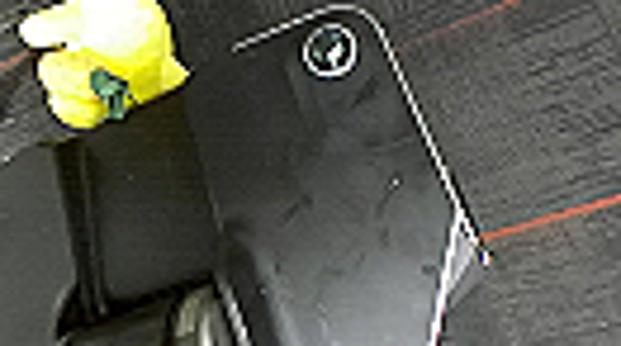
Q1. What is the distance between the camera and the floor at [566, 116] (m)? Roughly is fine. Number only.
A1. 0.66

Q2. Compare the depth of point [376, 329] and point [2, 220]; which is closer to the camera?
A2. point [376, 329]

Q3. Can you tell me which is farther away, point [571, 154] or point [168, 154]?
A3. point [571, 154]

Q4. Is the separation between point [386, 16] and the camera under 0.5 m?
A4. no

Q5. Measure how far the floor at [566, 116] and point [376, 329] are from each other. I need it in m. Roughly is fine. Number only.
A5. 0.48

